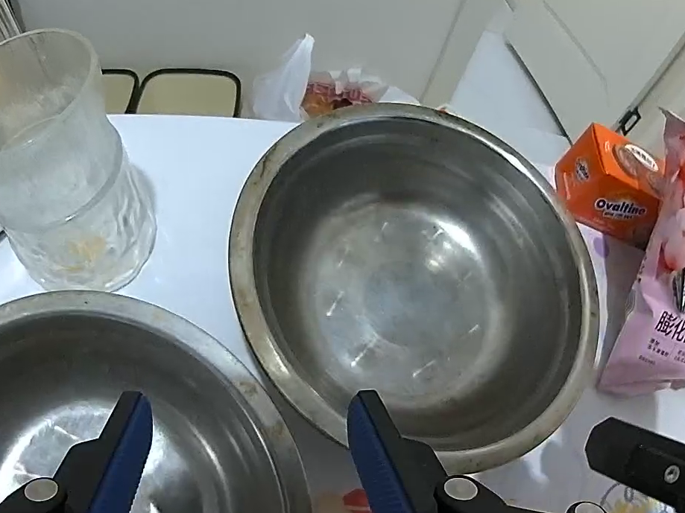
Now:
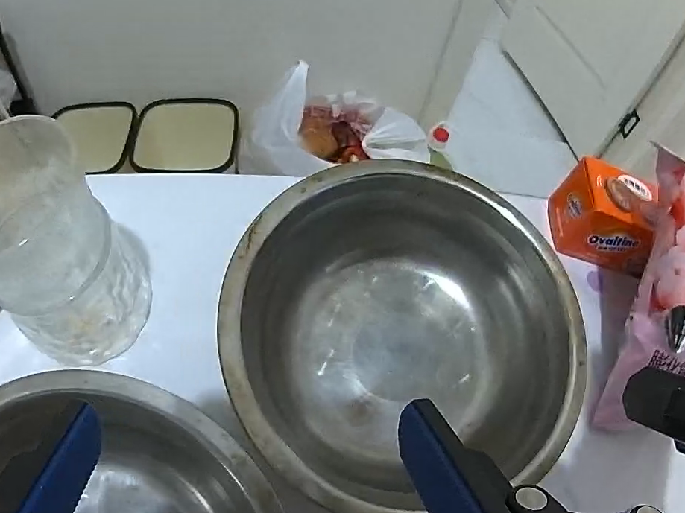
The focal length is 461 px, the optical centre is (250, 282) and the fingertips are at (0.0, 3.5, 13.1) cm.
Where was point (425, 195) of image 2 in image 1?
[438, 142]
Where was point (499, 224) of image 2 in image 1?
[512, 176]
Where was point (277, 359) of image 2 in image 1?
[286, 295]
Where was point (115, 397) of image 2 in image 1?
[117, 320]
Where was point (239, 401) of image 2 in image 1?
[250, 326]
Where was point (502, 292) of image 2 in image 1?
[513, 246]
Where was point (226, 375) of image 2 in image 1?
[237, 298]
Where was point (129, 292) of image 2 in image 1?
[134, 220]
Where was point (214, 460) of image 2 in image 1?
[221, 390]
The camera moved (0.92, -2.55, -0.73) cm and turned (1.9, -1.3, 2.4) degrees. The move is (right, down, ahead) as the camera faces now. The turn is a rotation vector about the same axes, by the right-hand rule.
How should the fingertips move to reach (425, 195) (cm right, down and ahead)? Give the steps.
In image 1: (438, 142)
Lens distortion: too large to triangulate
Estimated depth ≈ 23.6 cm
Right of the camera ≈ 9.6 cm
Down from the camera ≈ -4.8 cm
Offset = (right, down, depth) − fingertips = (9.6, -4.8, 23.6) − (0.0, 3.5, 13.1) = (9.6, -8.3, 10.5) cm
Between the fingers? no
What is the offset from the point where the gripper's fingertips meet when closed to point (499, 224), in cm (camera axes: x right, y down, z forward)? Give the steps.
In image 1: (512, 176)
Lens distortion: too large to triangulate
Estimated depth ≈ 22.3 cm
Right of the camera ≈ 13.5 cm
Down from the camera ≈ -3.2 cm
Offset = (right, down, depth) − fingertips = (13.5, -3.2, 22.3) − (0.0, 3.5, 13.1) = (13.5, -6.7, 9.2) cm
Between the fingers? no
